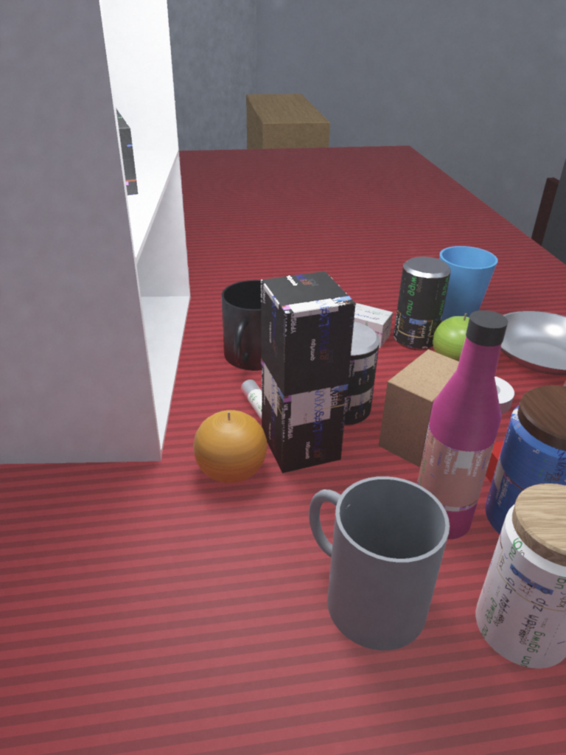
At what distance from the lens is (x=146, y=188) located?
0.716 metres

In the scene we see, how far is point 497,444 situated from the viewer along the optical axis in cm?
65.7

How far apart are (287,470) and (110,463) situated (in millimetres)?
199

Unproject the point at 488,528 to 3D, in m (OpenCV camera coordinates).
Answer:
(0.208, 0.152, 0.603)

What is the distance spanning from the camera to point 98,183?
1.636 feet

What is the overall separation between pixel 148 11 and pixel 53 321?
0.460 m

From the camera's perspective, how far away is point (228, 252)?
1.168 m

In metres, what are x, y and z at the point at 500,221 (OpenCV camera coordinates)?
(0.487, -0.348, 1.336)

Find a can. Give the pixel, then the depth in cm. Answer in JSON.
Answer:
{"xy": [421, 301], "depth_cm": 83.3}

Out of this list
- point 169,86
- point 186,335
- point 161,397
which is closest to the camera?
point 161,397

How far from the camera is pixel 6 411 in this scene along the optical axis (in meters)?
0.627

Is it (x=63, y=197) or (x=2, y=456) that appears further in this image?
(x=2, y=456)

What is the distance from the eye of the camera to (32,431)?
644mm

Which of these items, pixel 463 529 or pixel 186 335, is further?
pixel 186 335

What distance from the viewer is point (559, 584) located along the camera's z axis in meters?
0.419

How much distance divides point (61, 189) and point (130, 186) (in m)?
0.197

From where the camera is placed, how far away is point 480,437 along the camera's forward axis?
51.7 cm

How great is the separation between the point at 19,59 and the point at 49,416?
1.118 feet
